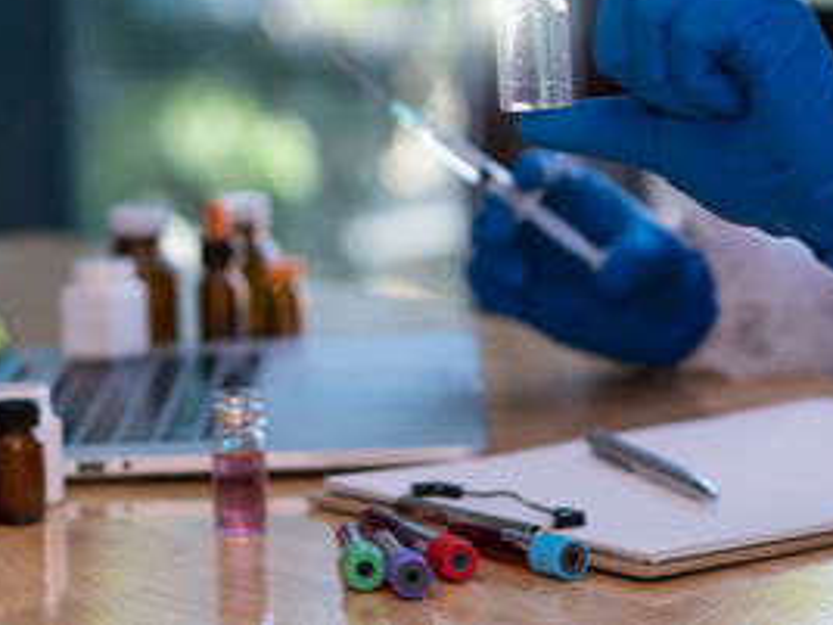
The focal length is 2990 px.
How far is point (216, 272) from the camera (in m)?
1.29
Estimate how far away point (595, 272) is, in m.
1.22
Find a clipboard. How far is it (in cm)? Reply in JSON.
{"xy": [753, 480], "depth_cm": 102.8}
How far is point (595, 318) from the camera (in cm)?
123.0
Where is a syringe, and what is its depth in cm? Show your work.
Pixel: (480, 169)
Edges: (334, 57), (601, 262)
Size in the image = √((601 - 334)² + (262 - 57)²) = 337 px
Actual size ≈ 13.3 cm
Distance = focal length × actual size / size in the image = 2990 × 13.3 / 337 = 118.0 cm
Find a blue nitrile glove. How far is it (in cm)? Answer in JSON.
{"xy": [728, 94], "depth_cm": 95.7}
